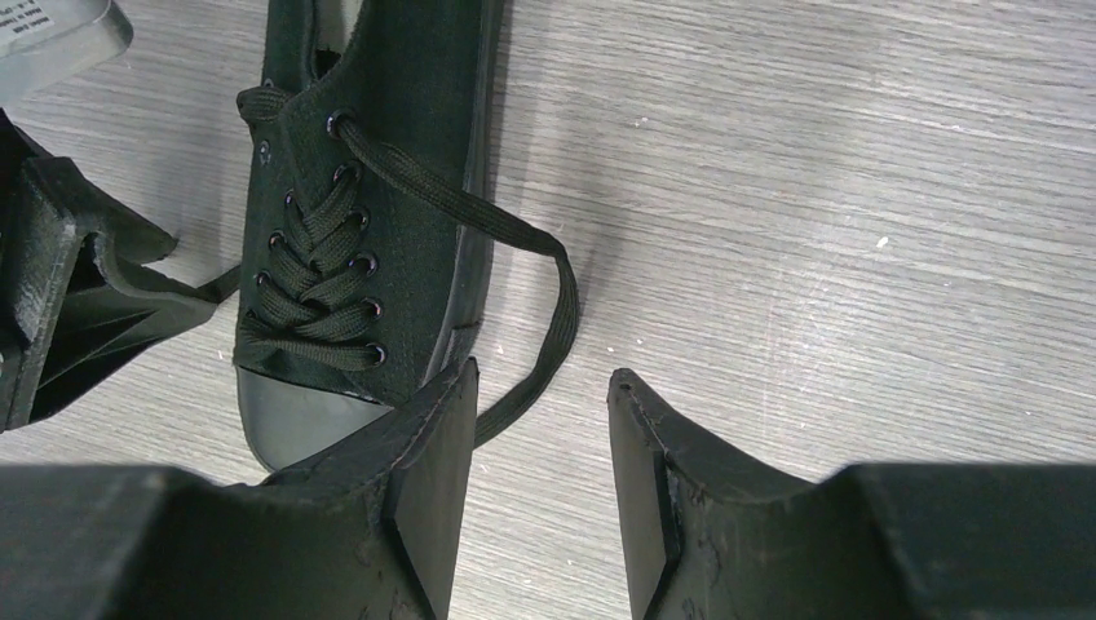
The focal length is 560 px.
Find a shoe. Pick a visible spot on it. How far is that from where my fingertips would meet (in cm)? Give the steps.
Where the fingertips would meet: at (539, 375), depth ~ 14.9 cm
Shoe: at (375, 225), depth ~ 18.3 cm
Ahead = object depth - fingertip depth = 18.3 - 14.9 = 3.4 cm
Right of the fingertips ~ -5.5 cm
Down from the fingertips ~ -4.5 cm
Total distance = sqrt(ahead**2 + right**2 + down**2) = sqrt(3.4**2 + (-5.5)**2 + (-4.5)**2) = 7.9 cm
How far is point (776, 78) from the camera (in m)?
0.187
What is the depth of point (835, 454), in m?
0.215
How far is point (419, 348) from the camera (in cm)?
20.2
